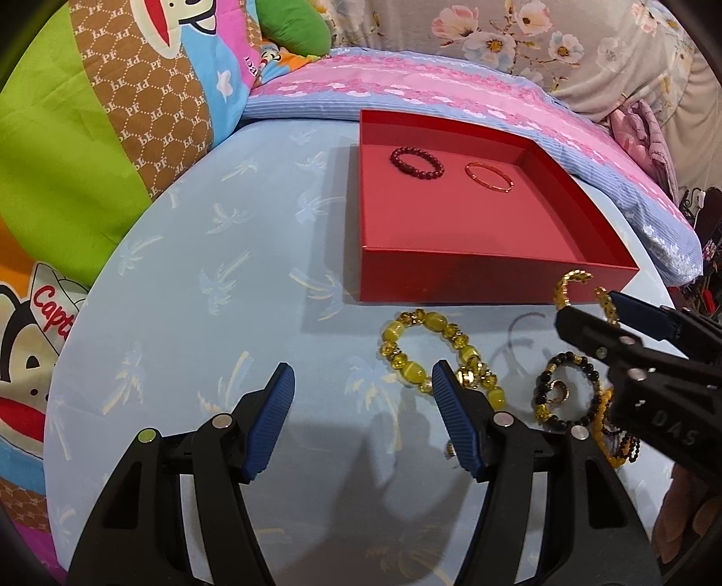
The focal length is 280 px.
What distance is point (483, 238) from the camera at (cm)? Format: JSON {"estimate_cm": 22.0}
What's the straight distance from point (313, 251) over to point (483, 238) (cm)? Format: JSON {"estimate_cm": 14.3}
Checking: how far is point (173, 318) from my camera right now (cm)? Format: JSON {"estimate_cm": 16.0}
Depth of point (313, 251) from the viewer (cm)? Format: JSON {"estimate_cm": 20.3}
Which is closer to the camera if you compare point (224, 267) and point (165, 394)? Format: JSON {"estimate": "point (165, 394)"}
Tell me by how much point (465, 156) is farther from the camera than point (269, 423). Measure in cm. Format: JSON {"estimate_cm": 23.1}
